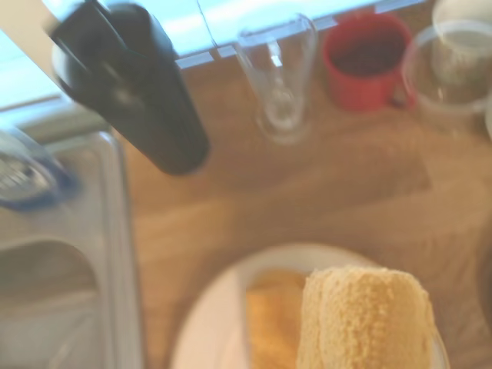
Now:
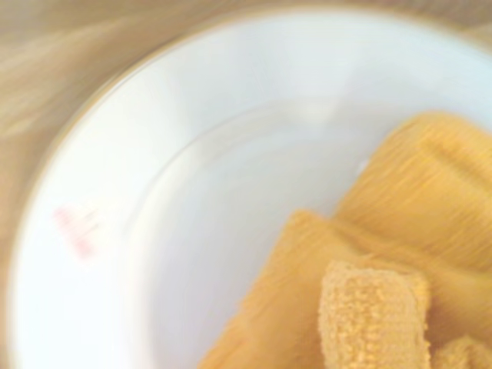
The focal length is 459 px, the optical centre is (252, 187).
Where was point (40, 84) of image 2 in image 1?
[175, 234]
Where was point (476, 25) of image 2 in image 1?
[368, 204]
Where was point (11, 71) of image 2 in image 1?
[161, 228]
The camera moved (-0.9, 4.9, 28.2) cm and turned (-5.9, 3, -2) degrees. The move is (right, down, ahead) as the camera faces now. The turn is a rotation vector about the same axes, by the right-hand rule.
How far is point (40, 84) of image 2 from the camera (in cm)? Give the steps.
Same point in image 1: (175, 234)
Lens distortion: small
Corrected for the turn = (175, 234) rotated by (5.9, -3, 2) degrees = (150, 184)
Parallax in x = 150 - 40 = 110 px
Pixels from centre = 150 - 252 = -102 px
Depth = (focal length * move right - pixels from centre * move ahead) / parallax = (459 * (-0.9) - (-102) * 28.2) / 110 = (-413.1 - (-2876.4)) / 110 = 2463.3 / 110 = 22.4 cm
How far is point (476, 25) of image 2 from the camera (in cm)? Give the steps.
Same point in image 1: (368, 204)
Lens distortion: small
Corrected for the turn = (368, 204) rotated by (5.9, -3, 2) degrees = (343, 160)
Parallax in y = 160 - 25 = 135 px
Pixels from centre = 160 - 187 = -27 px
Depth = (focal length * move down - pixels from centre * move ahead) / parallax = (459 * 4.9 - (-27) * 28.2) / 135 = (2249.1 - (-761.4)) / 135 = 3010.5 / 135 = 22.3 cm
